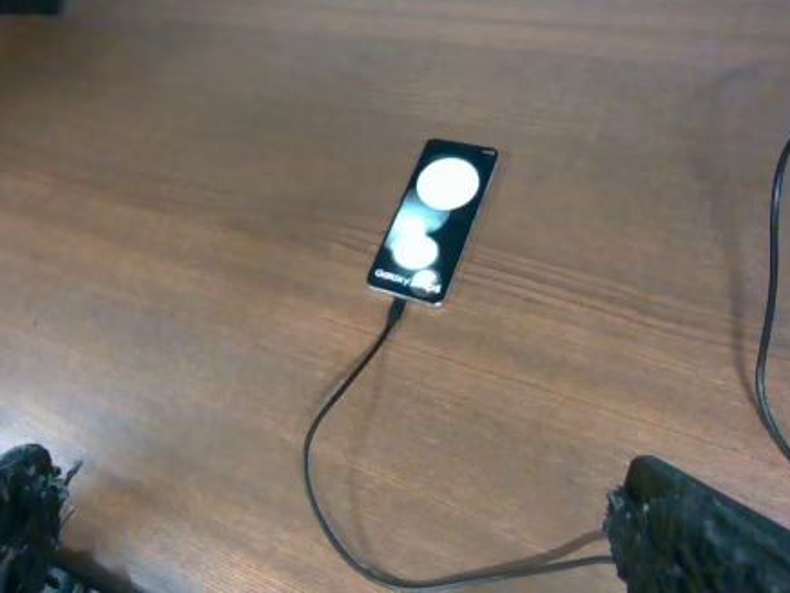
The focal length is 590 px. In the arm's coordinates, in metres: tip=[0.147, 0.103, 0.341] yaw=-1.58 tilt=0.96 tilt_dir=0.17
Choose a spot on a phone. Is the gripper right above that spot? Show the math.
Phone: at (417, 256)
Going straight down, the gripper lands at: (473, 567)
Gap right in the image ~ -0.024 m
Gap up in the image ~ 0.243 m
Image right, in the arm's axes = (cos(yaw), sin(yaw)) = (cos(-1.58), sin(-1.58)) = (-0.009, -1.000)
Image up, in the arm's axes = (-sin(yaw), cos(yaw)) = (1.000, -0.009)
Move = gap right * image right + gap up * image up = -0.024 * (-0.009, -1.000) + 0.243 * (1.000, -0.009) = (0.243, 0.022) m
Goal = tip + move = (0.147, 0.103) + (0.243, 0.022) = (0.390, 0.125) m
Length of the move = sqrt(0.243**2 + 0.022**2) = 0.244 m
Lined up (within 0.02 m)? 0.244 >= 0.02, so no
